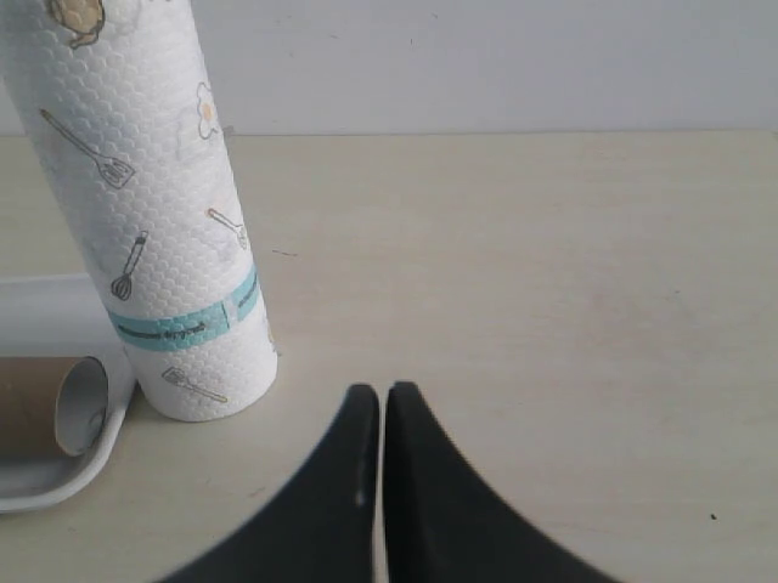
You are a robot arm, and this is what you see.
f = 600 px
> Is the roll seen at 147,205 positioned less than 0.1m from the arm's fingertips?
No.
